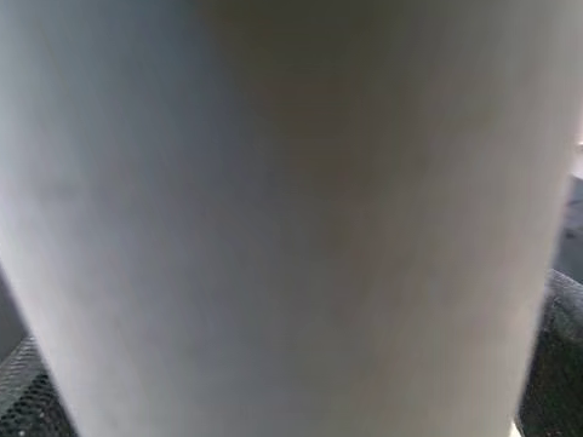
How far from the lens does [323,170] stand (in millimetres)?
43

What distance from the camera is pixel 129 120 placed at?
0.043 m

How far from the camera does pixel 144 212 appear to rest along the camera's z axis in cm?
4.6

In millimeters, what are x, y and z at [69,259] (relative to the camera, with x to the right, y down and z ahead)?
(-24, 4, 52)

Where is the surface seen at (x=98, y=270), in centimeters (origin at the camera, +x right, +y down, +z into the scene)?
(-2.0, 0.6, 5.1)

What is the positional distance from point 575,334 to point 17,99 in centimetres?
7.2

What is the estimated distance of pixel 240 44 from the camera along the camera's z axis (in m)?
0.040

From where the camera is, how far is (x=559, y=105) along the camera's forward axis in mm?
48

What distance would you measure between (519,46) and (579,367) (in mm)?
45

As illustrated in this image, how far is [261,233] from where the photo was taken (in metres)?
0.046

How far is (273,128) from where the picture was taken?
42mm

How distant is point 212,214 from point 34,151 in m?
0.019

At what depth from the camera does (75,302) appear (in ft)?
0.180

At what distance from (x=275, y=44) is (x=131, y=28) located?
12mm

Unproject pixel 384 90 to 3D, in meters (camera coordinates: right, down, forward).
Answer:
(0.008, -0.011, 0.041)

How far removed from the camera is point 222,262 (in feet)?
0.156

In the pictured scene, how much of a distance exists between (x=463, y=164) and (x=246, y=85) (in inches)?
0.81
